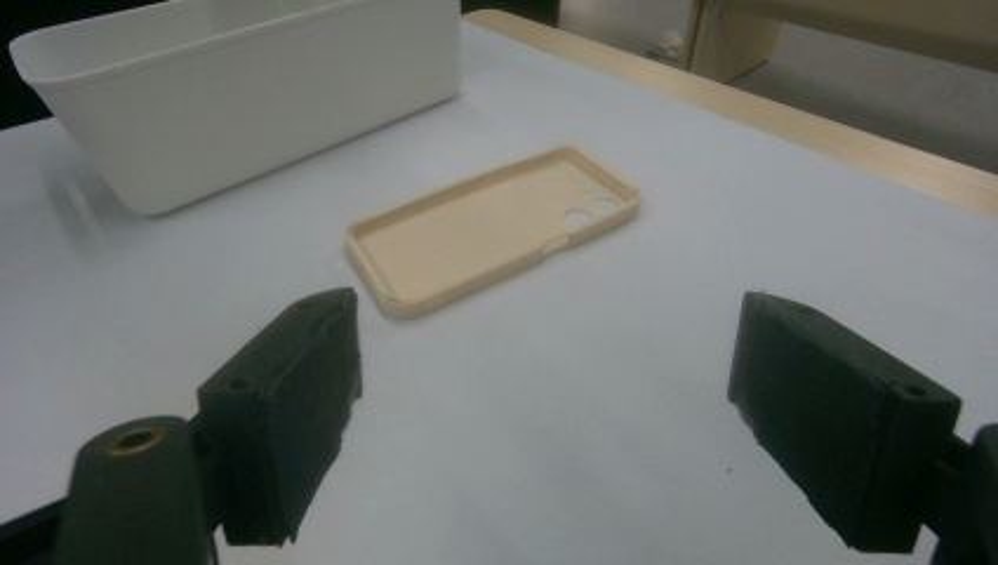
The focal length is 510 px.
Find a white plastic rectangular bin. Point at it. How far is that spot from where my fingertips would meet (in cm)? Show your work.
Where the fingertips would meet: pixel (538, 311), depth ≈ 11.2 cm
White plastic rectangular bin: pixel (234, 81), depth ≈ 31.0 cm
Forward = object depth - fingertip depth = 31.0 - 11.2 = 19.8 cm
Right of the fingertips ≈ -17.0 cm
Down from the fingertips ≈ -12.9 cm
Straight-line distance = √(forward² + right² + down²) = √(19.8² + (-17.0)² + (-12.9)²) = 29.1 cm
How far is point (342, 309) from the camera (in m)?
0.087
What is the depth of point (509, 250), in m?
0.292
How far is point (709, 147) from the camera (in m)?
0.362
